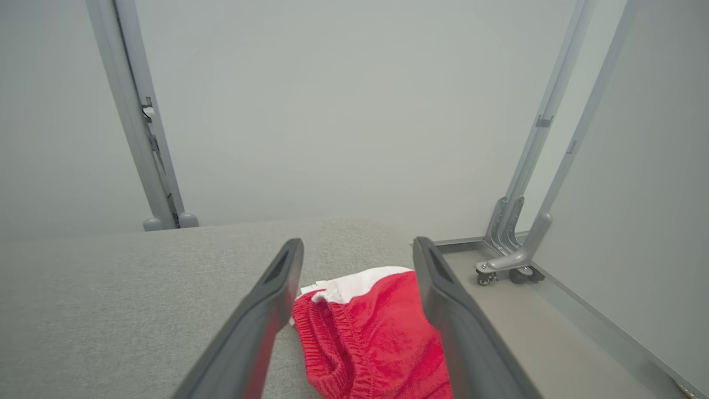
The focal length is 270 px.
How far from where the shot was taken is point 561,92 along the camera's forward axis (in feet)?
2.463

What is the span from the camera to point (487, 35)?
635 mm

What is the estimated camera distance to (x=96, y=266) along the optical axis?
294mm

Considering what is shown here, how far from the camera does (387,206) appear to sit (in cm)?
80.9

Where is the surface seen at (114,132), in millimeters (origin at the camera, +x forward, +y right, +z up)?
(528, -475, 180)

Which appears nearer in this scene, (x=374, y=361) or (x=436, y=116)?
(x=374, y=361)

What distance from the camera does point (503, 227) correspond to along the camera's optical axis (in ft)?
3.122

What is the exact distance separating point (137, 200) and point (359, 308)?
62.8 cm

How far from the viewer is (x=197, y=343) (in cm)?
22.1

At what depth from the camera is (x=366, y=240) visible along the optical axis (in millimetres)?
397

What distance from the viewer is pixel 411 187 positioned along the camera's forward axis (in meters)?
0.796

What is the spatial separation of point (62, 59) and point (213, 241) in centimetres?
46.1

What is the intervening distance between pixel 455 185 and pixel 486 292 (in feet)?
1.141

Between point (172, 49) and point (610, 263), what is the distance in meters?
1.046

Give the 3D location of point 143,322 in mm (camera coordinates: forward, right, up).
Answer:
(233, -183, -87)

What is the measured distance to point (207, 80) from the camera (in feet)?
1.762

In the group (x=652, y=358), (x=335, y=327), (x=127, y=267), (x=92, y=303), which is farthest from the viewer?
(x=652, y=358)

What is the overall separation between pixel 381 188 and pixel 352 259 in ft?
1.494

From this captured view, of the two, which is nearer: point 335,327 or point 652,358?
point 335,327

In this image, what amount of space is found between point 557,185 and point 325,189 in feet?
2.096

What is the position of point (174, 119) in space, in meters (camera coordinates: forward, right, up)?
(0.557, -0.370, 0.212)

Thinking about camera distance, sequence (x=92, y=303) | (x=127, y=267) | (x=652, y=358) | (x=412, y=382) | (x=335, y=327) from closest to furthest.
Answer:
(x=412, y=382)
(x=335, y=327)
(x=92, y=303)
(x=127, y=267)
(x=652, y=358)
